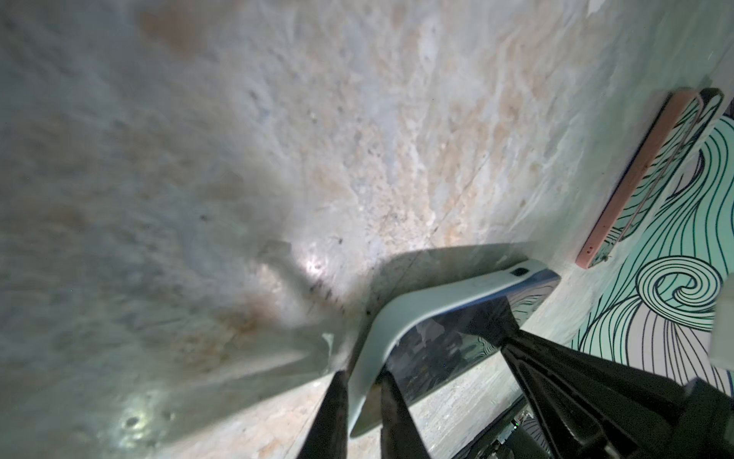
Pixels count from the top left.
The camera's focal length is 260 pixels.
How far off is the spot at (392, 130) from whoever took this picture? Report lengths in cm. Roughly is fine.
7 cm
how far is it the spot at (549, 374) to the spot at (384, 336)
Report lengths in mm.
138 mm
